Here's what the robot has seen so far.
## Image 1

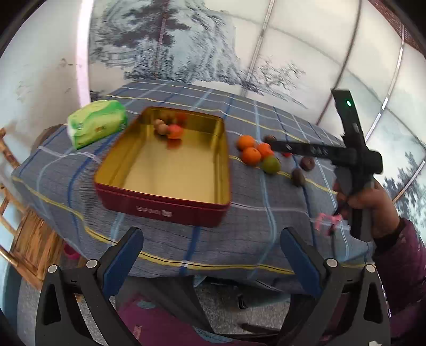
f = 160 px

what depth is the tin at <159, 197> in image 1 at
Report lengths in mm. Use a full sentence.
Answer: Seen from the camera, the tin at <159, 197> in image 1 lies at a depth of 168 mm.
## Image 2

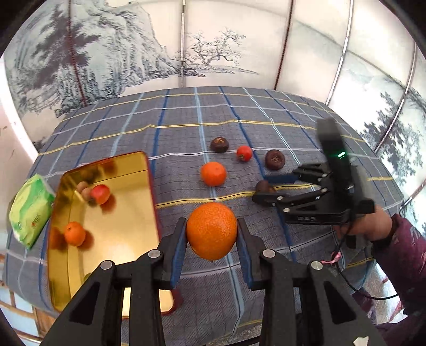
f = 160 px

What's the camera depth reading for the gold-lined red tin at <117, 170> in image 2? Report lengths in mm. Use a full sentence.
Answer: The estimated depth of the gold-lined red tin at <117, 170> in image 2 from the camera is 257 mm.
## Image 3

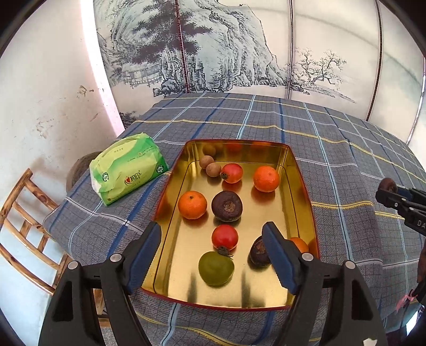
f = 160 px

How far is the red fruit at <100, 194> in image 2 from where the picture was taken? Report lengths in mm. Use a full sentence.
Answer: The depth of the red fruit at <100, 194> in image 2 is 217 mm.
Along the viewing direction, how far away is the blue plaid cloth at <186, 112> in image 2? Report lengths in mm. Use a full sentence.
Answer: The estimated depth of the blue plaid cloth at <186, 112> in image 2 from the camera is 431 mm.
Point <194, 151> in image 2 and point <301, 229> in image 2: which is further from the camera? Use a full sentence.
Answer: Of point <194, 151> in image 2 and point <301, 229> in image 2, the camera is farther from point <194, 151> in image 2.
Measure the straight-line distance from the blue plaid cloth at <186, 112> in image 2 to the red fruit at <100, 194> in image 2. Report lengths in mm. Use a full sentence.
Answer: As the crow flies, the blue plaid cloth at <186, 112> in image 2 to the red fruit at <100, 194> in image 2 is 321 mm.
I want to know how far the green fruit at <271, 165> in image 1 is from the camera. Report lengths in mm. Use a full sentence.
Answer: The distance from the camera to the green fruit at <271, 165> in image 1 is 304 mm.
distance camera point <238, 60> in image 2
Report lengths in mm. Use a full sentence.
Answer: Point <238, 60> in image 2 sits 614 mm from the camera.
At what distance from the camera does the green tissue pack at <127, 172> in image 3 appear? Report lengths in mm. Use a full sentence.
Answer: Judging by eye, the green tissue pack at <127, 172> in image 3 is 237 mm from the camera.
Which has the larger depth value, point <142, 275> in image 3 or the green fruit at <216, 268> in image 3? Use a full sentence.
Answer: Of point <142, 275> in image 3 and the green fruit at <216, 268> in image 3, the one sitting further away is the green fruit at <216, 268> in image 3.
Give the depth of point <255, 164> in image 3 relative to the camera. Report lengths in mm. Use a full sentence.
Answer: The camera's distance to point <255, 164> in image 3 comes out to 287 mm.
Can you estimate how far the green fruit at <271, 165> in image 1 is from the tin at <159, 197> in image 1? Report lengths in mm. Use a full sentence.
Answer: The distance from the tin at <159, 197> in image 1 to the green fruit at <271, 165> in image 1 is 224 mm.
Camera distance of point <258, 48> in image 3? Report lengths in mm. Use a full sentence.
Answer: Along the camera's viewing axis, point <258, 48> in image 3 is 519 mm out.
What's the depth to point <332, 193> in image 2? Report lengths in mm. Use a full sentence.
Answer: Judging by eye, point <332, 193> in image 2 is 158 mm from the camera.
